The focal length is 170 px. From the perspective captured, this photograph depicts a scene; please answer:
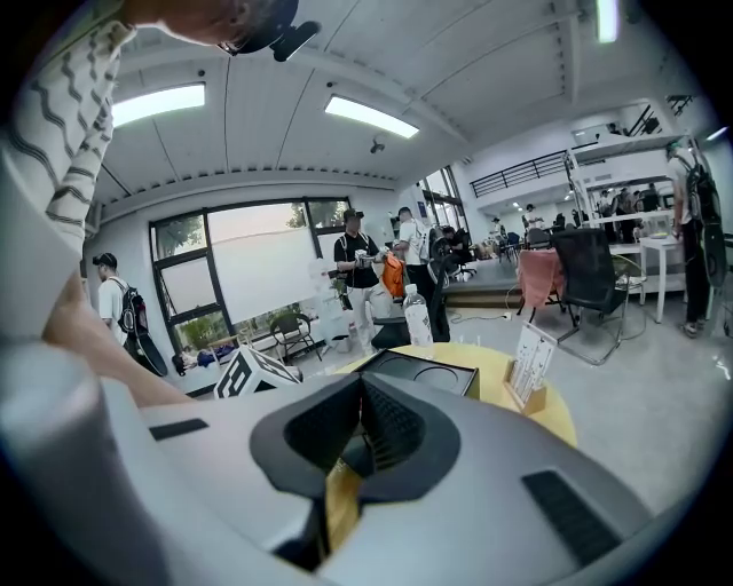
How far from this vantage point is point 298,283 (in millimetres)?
2796

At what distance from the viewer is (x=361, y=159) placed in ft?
8.379

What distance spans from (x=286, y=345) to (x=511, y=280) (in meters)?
3.678

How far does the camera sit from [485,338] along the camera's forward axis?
1592 millimetres

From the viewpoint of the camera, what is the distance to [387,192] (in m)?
3.562

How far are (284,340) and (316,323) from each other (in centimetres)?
62.9

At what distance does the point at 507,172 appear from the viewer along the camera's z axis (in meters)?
3.404

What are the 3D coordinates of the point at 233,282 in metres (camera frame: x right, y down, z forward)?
(-1.977, -0.129, 2.223)

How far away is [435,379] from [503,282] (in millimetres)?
3110

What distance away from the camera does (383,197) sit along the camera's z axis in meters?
3.487

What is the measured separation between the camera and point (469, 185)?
13.856 feet

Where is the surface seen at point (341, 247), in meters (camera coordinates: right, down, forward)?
(-0.233, -0.424, 1.668)

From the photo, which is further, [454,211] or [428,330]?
[454,211]

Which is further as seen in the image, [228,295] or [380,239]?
[380,239]

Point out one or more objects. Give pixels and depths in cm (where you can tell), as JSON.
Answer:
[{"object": "small card stand", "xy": [528, 363]}, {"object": "box", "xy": [425, 375], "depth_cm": 31.6}]

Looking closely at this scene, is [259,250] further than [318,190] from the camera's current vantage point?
No

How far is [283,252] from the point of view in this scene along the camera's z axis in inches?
104.76

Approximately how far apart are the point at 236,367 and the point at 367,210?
3.562 metres
